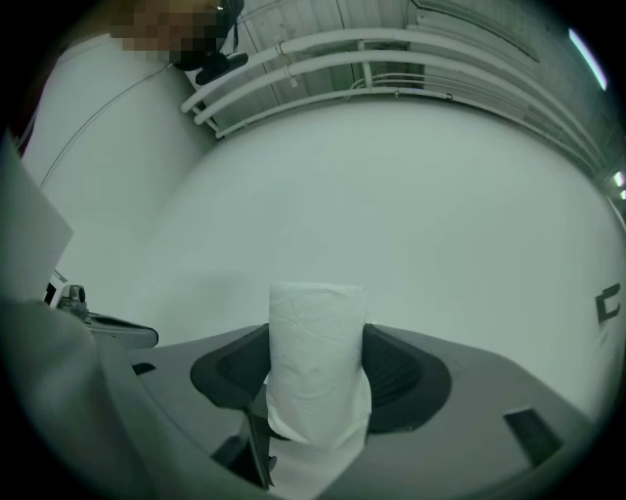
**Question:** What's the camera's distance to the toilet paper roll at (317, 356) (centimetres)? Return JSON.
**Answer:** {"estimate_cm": 7.4}

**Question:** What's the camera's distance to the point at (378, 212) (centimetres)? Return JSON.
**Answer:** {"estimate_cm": 28.4}

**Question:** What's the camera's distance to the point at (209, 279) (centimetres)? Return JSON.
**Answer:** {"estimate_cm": 31.3}

